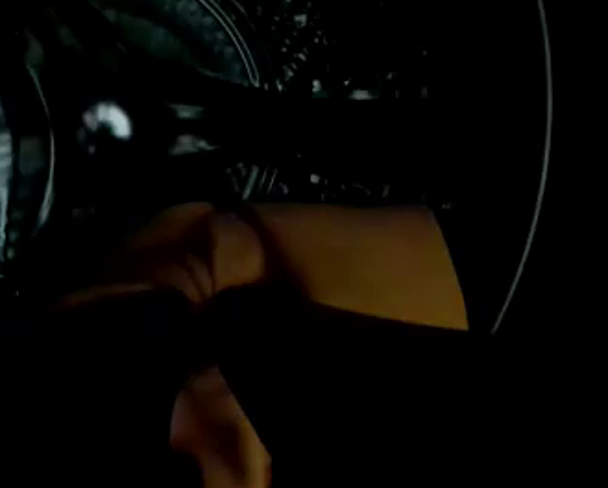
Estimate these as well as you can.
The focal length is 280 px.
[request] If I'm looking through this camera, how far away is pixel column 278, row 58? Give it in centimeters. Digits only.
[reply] 33.5
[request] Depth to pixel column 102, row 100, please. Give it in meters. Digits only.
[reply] 0.262
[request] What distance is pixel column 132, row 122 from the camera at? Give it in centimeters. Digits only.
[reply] 30.1
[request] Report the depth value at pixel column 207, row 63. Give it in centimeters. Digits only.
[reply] 32.8
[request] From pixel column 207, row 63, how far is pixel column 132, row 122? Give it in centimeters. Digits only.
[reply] 14.5
